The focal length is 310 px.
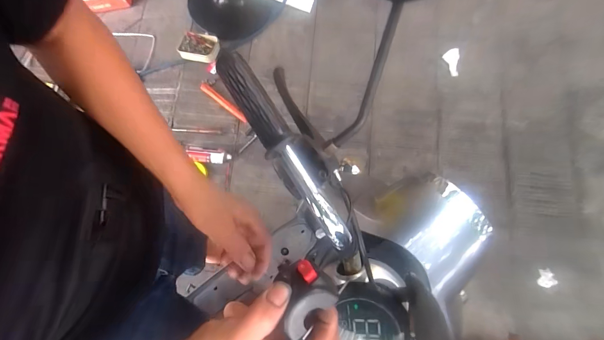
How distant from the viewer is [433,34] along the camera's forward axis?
1445 millimetres

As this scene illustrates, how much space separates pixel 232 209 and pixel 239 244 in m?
0.041

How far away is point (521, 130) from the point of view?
4.452 ft

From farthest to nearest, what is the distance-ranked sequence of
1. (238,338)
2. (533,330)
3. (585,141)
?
(585,141), (533,330), (238,338)

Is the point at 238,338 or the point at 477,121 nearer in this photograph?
the point at 238,338

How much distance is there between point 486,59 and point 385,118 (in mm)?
541

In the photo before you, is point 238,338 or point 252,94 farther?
point 252,94

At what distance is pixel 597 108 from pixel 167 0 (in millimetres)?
2050

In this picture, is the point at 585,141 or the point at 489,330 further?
the point at 585,141

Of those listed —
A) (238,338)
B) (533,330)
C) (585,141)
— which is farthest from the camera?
(585,141)

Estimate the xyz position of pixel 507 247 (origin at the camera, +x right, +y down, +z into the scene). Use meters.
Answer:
(0.874, 0.329, 1.337)

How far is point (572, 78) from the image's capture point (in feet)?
4.516

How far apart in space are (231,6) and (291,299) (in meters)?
1.609

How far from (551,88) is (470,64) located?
14.04 inches

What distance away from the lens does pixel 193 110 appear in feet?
4.549

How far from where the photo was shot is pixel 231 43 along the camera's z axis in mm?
1634

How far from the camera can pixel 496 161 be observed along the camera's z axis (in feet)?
4.436

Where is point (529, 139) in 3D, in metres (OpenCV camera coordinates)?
(0.973, -0.131, 1.339)

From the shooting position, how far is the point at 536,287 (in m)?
1.277

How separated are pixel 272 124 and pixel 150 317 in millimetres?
1006

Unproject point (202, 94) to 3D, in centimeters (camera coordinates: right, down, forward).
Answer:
(-44.5, -33.6, 140.3)

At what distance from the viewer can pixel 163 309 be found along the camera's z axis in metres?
0.478

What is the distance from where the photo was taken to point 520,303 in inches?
49.83
